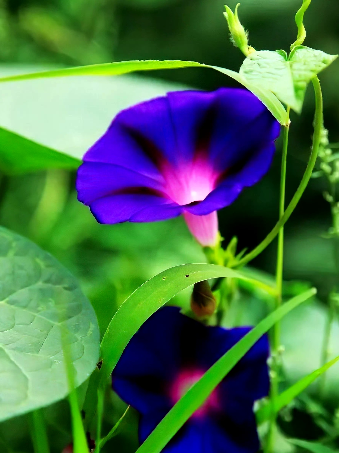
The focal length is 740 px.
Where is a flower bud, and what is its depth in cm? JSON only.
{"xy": [237, 31], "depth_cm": 24.3}
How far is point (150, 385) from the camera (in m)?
0.271
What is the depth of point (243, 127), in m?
0.272
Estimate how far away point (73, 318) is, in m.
0.255
